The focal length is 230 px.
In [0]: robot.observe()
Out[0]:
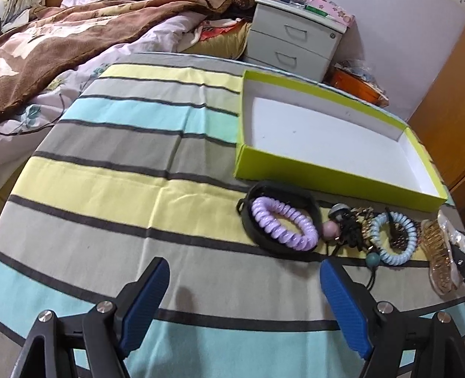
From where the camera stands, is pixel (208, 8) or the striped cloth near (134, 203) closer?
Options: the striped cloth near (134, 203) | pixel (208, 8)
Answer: the striped cloth near (134, 203)
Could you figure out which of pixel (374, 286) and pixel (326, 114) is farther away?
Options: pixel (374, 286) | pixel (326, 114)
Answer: pixel (326, 114)
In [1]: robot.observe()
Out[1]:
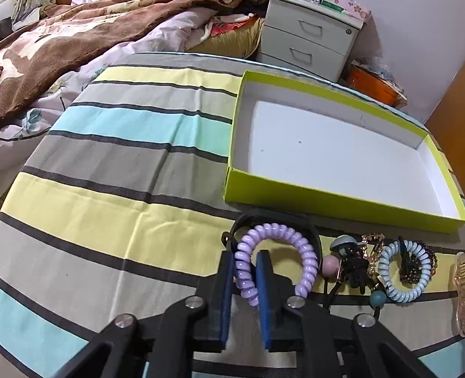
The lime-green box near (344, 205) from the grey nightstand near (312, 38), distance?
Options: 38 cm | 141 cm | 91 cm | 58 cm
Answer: 91 cm
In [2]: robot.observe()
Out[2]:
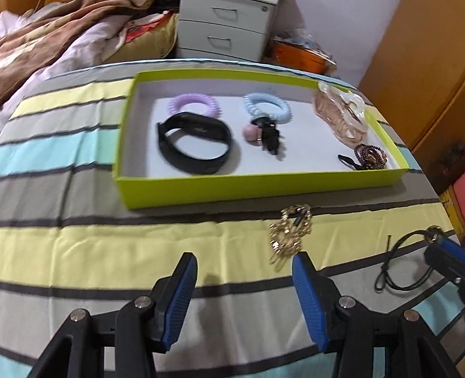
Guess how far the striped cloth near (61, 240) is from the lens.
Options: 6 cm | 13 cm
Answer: 13 cm
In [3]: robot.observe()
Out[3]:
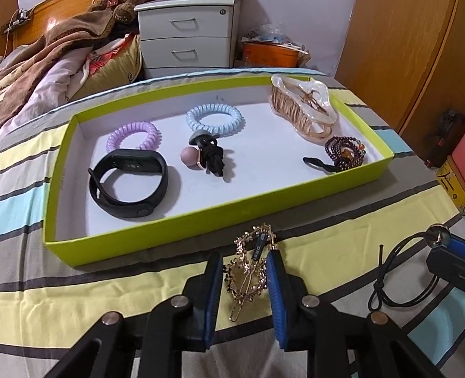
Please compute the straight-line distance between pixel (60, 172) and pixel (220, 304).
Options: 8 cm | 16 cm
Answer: 16 cm
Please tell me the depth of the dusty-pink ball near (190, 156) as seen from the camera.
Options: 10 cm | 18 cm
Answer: 18 cm
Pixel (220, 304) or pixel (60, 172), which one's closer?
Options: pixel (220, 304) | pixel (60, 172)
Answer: pixel (220, 304)
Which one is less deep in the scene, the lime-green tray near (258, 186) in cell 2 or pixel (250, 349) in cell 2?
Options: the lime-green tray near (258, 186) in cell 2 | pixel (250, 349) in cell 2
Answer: pixel (250, 349) in cell 2
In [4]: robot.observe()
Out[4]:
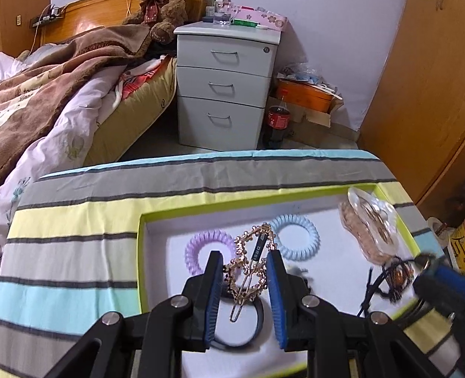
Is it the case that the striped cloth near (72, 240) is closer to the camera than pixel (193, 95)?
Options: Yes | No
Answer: Yes
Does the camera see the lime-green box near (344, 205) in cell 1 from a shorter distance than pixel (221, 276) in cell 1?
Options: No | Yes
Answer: No
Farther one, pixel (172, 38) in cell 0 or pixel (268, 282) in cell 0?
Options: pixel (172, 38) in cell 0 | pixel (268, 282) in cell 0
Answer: pixel (172, 38) in cell 0
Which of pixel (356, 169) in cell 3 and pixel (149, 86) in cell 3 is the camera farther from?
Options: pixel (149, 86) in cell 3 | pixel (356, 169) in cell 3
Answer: pixel (149, 86) in cell 3
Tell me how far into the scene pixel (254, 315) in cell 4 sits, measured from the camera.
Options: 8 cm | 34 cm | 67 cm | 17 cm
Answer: 17 cm
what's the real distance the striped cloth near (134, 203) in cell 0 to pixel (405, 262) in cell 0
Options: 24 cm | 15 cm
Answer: 24 cm
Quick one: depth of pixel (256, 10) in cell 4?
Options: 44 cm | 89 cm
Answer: 89 cm
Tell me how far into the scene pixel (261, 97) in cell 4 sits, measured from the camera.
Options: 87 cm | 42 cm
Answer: 87 cm
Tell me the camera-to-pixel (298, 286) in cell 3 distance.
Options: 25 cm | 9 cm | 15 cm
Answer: 9 cm
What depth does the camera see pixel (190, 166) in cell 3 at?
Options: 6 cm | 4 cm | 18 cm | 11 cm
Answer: 18 cm
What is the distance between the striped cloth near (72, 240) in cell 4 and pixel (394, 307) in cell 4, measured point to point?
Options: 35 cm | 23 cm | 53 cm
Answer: 35 cm
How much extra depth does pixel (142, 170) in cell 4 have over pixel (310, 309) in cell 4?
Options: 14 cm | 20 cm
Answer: 20 cm
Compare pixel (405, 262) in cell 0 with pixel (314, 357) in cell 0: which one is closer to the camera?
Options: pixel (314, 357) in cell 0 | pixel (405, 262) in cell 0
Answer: pixel (314, 357) in cell 0
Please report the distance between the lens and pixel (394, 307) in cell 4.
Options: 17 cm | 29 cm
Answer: 17 cm
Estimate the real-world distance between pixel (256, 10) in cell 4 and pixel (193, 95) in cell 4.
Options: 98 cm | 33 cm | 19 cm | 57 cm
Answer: 57 cm
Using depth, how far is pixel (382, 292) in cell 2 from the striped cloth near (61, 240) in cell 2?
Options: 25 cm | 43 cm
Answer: 25 cm
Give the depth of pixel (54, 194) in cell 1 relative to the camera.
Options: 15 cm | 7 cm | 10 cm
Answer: 15 cm
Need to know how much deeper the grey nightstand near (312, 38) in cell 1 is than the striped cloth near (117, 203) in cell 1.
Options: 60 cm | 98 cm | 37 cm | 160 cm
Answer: 60 cm
